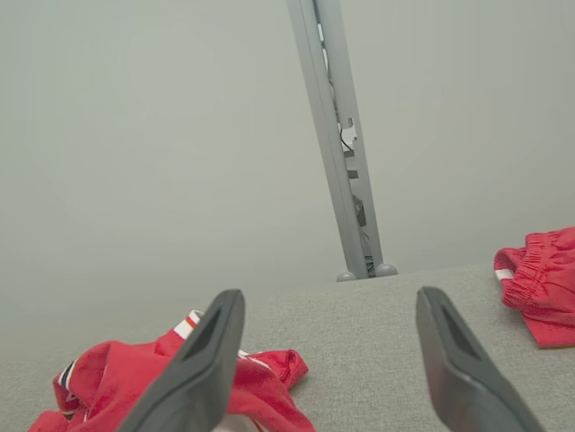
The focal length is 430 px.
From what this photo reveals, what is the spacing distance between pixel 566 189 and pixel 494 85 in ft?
0.664

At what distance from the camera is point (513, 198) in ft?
2.193

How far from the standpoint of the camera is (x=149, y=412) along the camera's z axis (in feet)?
0.229

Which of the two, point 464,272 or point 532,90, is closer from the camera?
point 464,272

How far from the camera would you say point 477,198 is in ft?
2.236

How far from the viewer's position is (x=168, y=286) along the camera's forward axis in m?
0.848

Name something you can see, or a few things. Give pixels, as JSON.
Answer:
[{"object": "garment", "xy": [118, 402]}]

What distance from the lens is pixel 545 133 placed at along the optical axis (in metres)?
0.628

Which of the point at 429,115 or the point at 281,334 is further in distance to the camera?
the point at 429,115

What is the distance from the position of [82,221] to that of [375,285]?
62.3 cm

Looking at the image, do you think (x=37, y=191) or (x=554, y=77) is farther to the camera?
(x=37, y=191)

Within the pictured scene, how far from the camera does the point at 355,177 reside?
0.720 meters

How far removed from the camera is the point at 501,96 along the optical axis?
62.7cm

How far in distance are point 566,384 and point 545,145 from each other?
0.503 m

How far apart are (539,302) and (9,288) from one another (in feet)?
3.313

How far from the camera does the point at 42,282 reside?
909mm

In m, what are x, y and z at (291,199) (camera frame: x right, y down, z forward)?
(0.007, -0.026, 0.741)

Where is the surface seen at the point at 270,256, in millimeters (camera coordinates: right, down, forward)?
(-31, 75, 783)
